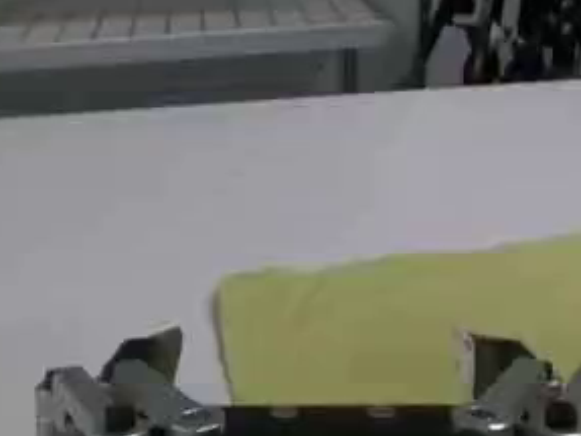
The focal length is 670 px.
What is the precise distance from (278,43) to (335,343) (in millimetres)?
787

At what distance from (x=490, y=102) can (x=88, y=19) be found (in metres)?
0.78

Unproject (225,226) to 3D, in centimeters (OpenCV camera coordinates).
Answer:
(-4.3, 0.5, 44.4)

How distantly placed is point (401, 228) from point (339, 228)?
41 millimetres

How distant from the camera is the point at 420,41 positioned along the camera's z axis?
982mm

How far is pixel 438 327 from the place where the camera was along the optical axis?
35.5cm

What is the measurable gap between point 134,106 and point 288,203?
1.03m

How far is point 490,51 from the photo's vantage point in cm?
122.8

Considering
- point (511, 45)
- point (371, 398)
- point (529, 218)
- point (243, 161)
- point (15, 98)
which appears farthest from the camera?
point (15, 98)

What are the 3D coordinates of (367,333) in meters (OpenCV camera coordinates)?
(0.040, 0.059, 0.351)

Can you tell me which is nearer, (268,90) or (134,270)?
(134,270)

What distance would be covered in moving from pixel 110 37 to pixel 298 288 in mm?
794

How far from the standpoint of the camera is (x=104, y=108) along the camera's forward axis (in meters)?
1.41

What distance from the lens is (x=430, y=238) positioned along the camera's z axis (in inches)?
16.89

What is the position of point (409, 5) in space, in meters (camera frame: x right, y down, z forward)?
(0.179, -0.319, 0.989)

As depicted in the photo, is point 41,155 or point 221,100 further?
point 221,100

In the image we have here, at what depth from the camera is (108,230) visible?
0.44m

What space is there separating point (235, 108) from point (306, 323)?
0.31m

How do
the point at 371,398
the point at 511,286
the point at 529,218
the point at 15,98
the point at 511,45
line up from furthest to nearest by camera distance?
1. the point at 15,98
2. the point at 511,45
3. the point at 529,218
4. the point at 511,286
5. the point at 371,398

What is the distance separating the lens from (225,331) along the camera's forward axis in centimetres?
35.3

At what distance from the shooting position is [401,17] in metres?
1.03

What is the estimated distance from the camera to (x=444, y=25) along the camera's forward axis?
1.40 metres

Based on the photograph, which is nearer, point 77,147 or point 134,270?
point 134,270
